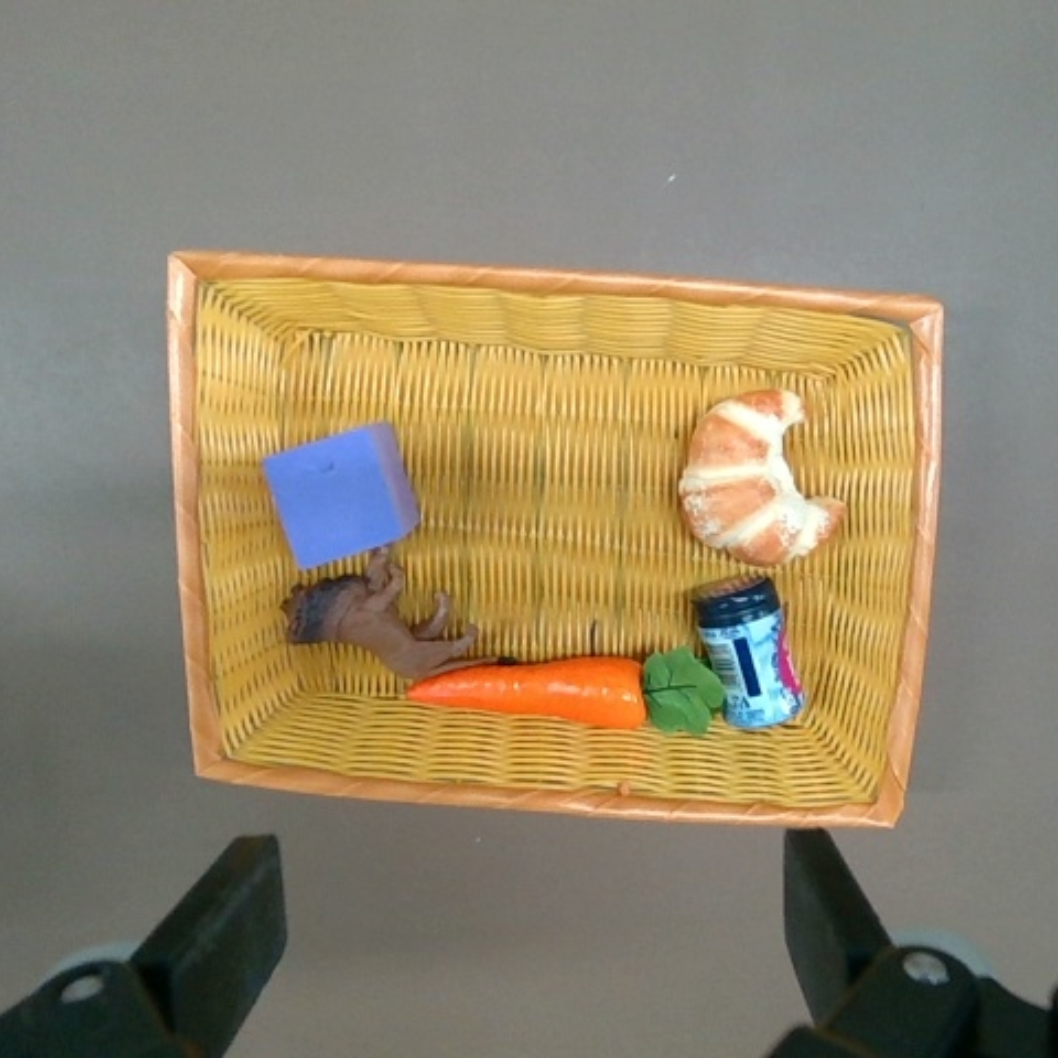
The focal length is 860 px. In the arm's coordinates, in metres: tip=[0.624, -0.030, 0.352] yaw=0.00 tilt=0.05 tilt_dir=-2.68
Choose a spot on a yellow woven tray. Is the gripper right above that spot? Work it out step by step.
Yellow woven tray: pixel (545, 276)
Spot straight below the gripper: (597, 552)
Gap right in the picture ≈ -0.022 m
Gap up in the picture ≈ 0.149 m
Picture right, in the arm's axes = (cos(yaw), sin(yaw)) = (cos(0.00), sin(0.00)) = (1.000, 0.000)
Picture up, in the arm's axes = (-sin(yaw), cos(yaw)) = (0.000, 1.000)
Move = gap right × picture right + gap up × picture up = -0.022 × (1.000, 0.000) + 0.149 × (0.000, 1.000) = (-0.022, 0.149) m
New position = tip + move = (0.624, -0.030) + (-0.022, 0.149) = (0.602, 0.119) m
Length of the move = √((-0.022)² + 0.149²) = 0.151 m
Lined up (within 0.02 m)? 0.151 ≥ 0.02, so no
